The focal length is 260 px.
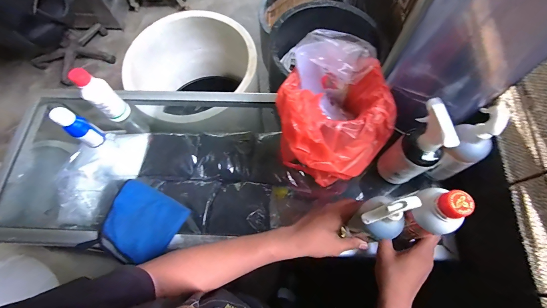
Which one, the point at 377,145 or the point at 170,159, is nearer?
the point at 377,145

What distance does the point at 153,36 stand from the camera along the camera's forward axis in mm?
974

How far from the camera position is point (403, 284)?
1.325 ft

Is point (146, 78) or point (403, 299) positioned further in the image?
point (146, 78)

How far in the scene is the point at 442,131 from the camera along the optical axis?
38.3 cm

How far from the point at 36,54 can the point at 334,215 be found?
2.374 meters

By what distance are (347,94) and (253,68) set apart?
47.0 centimetres

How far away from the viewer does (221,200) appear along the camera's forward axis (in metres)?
0.729

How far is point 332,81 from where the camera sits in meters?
0.524

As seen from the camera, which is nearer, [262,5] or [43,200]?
[43,200]

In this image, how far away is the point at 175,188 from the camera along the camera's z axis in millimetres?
753

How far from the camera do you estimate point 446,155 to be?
17.28 inches

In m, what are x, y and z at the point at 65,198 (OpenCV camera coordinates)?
(-0.575, 0.123, 0.713)

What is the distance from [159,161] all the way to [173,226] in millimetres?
318

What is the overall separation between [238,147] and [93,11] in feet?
5.929

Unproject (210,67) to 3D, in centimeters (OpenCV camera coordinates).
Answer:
(-31.6, -43.0, 128.8)

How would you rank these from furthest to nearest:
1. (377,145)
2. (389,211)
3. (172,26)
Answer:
(172,26)
(377,145)
(389,211)

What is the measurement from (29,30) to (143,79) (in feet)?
3.983

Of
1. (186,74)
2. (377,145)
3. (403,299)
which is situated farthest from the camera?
(186,74)

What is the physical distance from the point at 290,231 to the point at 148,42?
930mm

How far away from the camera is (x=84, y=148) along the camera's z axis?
2.491 ft

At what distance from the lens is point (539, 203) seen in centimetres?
35.9
